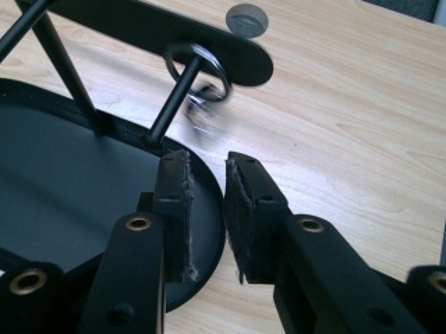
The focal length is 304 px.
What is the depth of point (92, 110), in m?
0.258
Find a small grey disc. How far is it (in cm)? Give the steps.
Location: (247, 18)
Endpoints: (226, 20), (268, 20)
Size in pixels = 268 − 226 = 42 px
Physical size ≈ 4.8 cm
Depth = focal length × physical size ÷ size in pixels = 304 × 4.8 ÷ 42 = 34.7 cm
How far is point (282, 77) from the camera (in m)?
0.326
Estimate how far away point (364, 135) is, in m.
0.309
